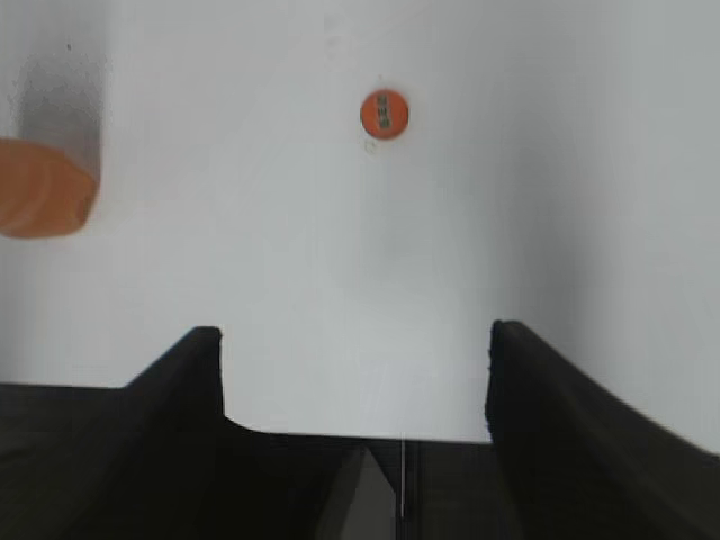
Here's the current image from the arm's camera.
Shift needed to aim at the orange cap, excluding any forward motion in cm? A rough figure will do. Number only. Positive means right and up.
[+2, +2]
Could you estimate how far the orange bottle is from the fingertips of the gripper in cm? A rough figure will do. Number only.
26
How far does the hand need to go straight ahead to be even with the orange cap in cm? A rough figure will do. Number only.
21
